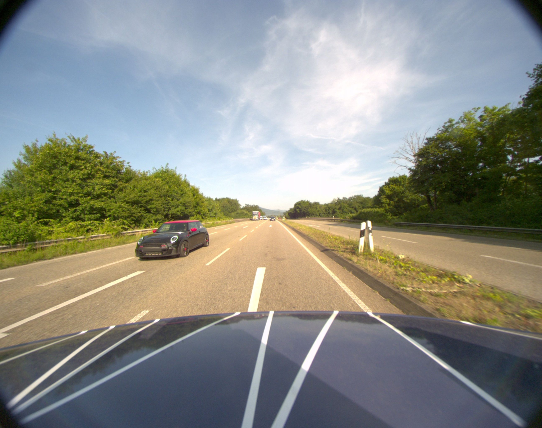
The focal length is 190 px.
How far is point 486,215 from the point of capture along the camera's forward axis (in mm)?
16364

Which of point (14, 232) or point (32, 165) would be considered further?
point (32, 165)

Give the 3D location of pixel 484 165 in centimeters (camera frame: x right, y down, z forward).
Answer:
(2282, -543, 2041)

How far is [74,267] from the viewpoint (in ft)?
23.0

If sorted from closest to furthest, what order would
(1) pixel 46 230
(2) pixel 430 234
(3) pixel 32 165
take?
(1) pixel 46 230 → (3) pixel 32 165 → (2) pixel 430 234

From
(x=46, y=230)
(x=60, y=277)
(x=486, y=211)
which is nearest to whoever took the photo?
(x=60, y=277)

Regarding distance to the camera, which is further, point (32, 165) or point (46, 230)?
point (32, 165)

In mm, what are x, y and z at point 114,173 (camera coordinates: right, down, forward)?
(-13726, -3733, 16558)

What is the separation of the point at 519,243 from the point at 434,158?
15.4 meters

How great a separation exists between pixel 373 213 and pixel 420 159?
11846 millimetres

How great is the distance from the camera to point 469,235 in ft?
47.8

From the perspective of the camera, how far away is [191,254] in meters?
8.66

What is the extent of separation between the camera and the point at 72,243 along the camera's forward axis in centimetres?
972

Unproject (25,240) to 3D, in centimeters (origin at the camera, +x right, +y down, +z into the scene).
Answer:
(-1005, 99, 775)

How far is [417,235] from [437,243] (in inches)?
179

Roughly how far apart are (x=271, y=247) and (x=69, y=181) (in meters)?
15.4

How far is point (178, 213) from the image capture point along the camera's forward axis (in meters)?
23.4

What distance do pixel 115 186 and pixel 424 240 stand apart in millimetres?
26488

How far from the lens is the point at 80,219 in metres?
14.1

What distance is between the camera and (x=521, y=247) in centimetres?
940

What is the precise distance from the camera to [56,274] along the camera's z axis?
6.19 meters

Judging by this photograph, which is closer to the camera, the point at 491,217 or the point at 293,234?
the point at 293,234

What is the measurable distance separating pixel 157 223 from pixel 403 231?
2486cm
